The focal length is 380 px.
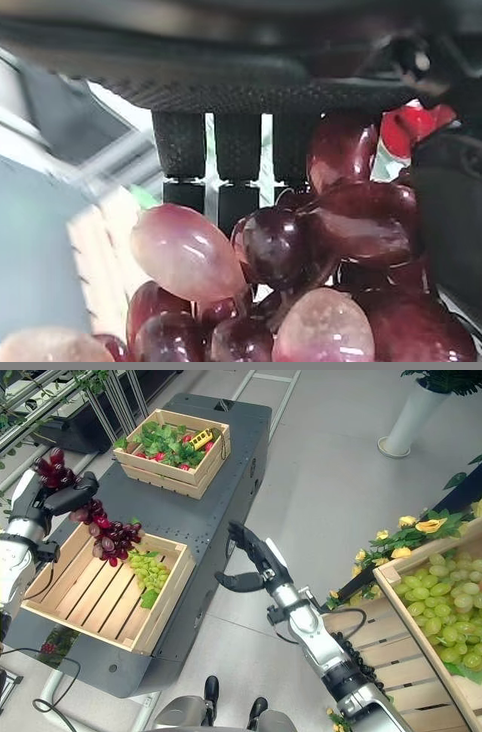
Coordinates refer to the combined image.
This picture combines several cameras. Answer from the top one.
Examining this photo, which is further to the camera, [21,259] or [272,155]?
[21,259]

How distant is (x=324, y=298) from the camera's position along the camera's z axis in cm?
7.2

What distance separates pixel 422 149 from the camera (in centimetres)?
6.5

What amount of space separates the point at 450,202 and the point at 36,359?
80 mm

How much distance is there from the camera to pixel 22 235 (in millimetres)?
635

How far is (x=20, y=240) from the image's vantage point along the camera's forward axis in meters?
0.623

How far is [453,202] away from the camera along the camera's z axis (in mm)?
61

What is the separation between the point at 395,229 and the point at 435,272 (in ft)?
0.038

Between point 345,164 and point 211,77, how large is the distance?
0.044 meters

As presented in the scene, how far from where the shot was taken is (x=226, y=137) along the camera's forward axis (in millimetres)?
122

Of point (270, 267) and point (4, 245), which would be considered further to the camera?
point (4, 245)

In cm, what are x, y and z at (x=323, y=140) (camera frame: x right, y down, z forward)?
(2.1, -1.0, 9.7)

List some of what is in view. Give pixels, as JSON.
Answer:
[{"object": "red grapes", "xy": [253, 327]}]

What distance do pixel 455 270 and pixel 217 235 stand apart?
0.047 m

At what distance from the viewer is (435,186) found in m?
0.064

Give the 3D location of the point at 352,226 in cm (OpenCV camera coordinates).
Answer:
(2.3, 0.9, 7.6)

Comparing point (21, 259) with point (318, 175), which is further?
point (21, 259)

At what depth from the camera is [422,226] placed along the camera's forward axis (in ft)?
0.229
